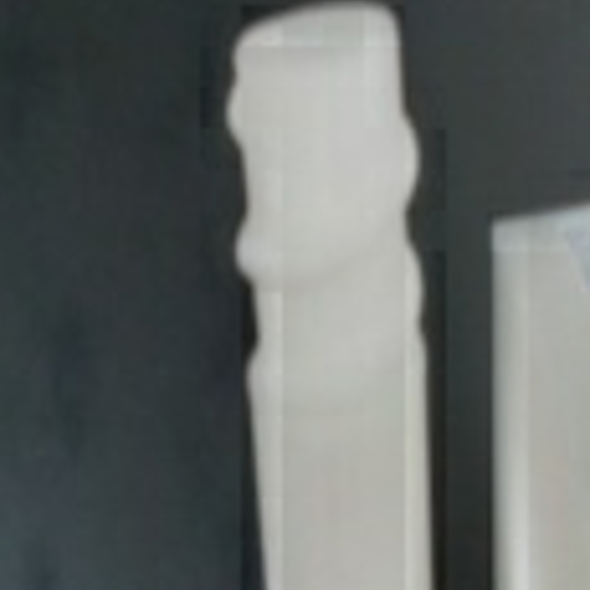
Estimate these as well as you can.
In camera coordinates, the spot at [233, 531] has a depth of 165 mm.
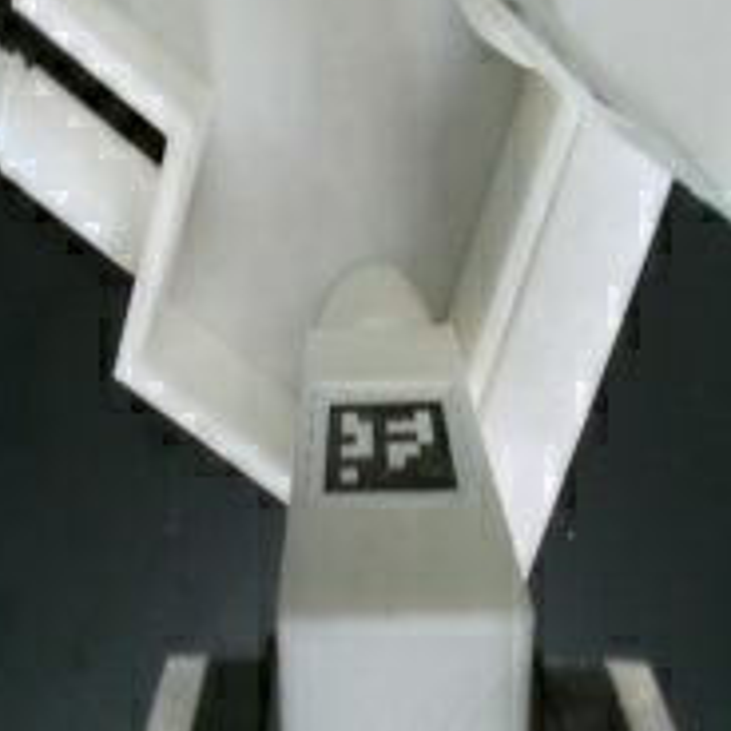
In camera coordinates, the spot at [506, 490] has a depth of 142 mm.
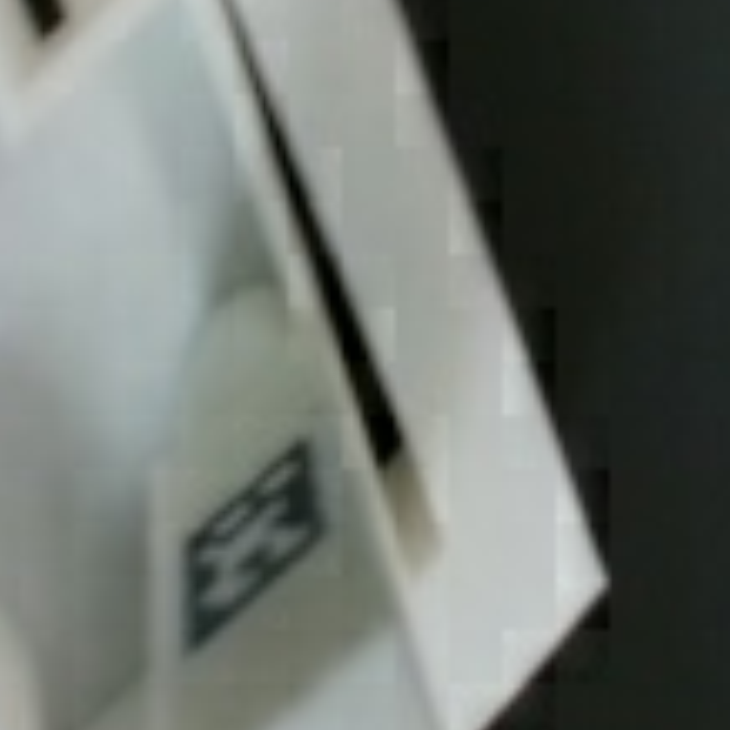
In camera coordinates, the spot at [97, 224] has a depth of 188 mm.
